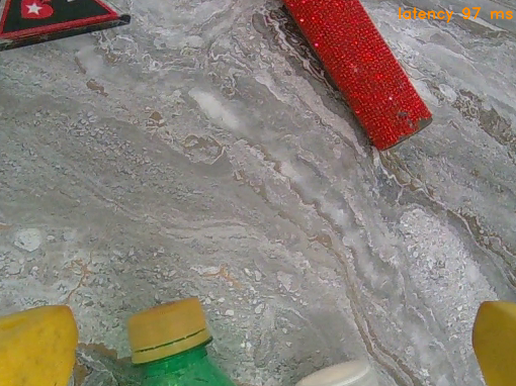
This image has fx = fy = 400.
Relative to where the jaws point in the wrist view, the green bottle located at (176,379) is 2.3 inches down.
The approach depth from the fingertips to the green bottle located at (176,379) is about 1.2 inches.
